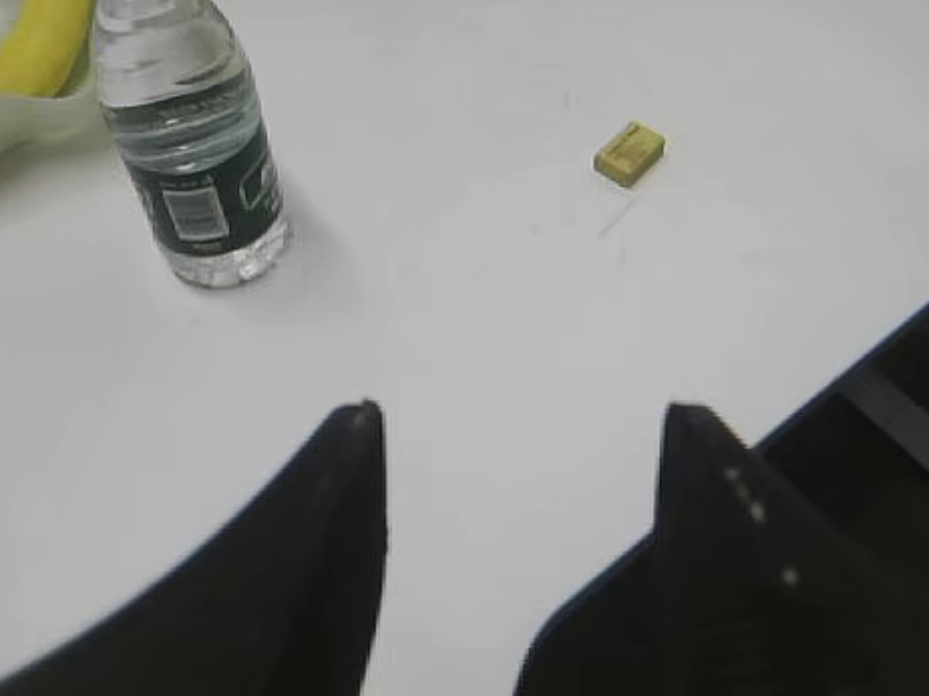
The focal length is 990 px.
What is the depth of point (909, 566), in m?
1.092
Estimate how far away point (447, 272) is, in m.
0.453
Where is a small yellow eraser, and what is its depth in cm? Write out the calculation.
Position in the image: (632, 149)
Edge pixels: (607, 177), (654, 130)
Apparent size = √((654 - 607)² + (177 - 130)²) = 66 px
True size ≈ 3.5 cm
Distance = focal length × true size / apparent size = 990 × 3.5 / 66 = 52.5 cm
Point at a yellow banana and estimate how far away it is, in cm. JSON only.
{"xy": [9, 39], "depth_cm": 51.2}
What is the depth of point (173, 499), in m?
0.382
